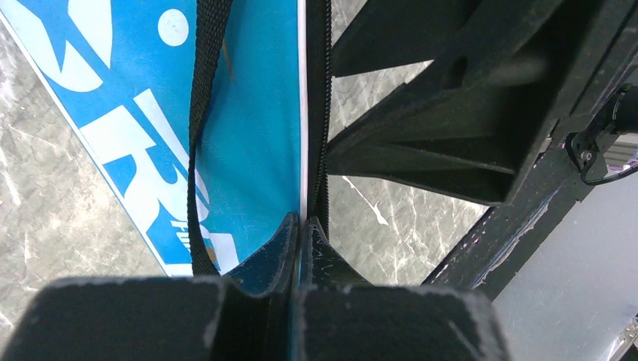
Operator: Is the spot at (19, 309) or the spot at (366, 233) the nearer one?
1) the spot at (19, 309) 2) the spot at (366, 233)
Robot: 1
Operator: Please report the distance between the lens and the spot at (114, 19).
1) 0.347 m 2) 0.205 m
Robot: 2
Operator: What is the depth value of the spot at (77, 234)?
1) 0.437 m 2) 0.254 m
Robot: 2
